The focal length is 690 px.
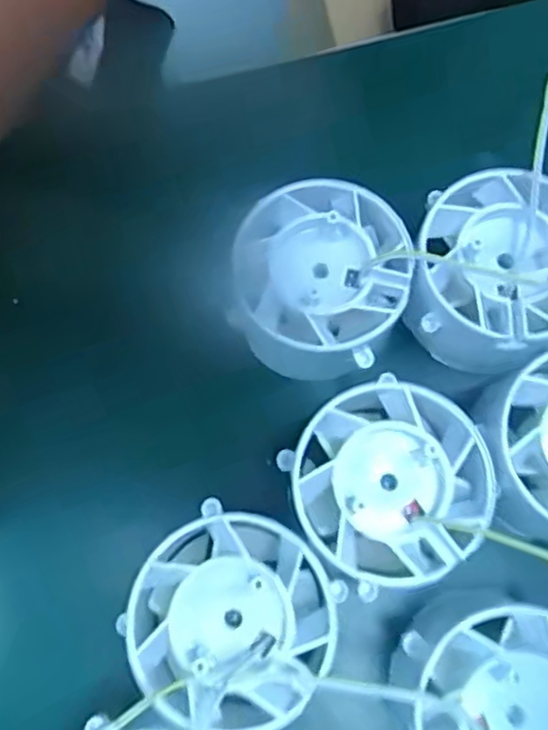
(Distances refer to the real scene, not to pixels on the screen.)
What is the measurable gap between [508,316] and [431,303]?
20 mm

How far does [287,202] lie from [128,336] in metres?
0.068

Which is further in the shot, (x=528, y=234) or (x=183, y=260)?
(x=183, y=260)

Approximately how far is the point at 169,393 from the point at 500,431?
0.339 feet

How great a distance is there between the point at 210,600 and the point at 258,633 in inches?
0.55

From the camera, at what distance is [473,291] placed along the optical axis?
7.24 inches

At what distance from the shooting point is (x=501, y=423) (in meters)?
0.175

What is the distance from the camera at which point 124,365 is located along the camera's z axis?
0.223m

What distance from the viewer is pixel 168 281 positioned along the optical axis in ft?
0.705

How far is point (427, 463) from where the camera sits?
175mm

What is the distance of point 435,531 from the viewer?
17.1 cm

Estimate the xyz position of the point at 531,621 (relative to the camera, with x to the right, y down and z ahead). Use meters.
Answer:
(0.062, 0.061, 0.169)

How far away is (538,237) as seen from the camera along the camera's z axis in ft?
0.614

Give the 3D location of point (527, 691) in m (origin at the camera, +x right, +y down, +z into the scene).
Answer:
(0.059, 0.075, 0.164)

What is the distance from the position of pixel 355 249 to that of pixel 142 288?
70mm

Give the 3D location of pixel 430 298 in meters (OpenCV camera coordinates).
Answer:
(0.043, -0.018, 0.188)

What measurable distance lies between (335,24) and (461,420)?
0.585 meters

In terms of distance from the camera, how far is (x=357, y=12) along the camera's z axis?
0.640 metres

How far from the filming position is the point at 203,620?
0.171 m

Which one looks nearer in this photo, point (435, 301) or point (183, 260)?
point (435, 301)
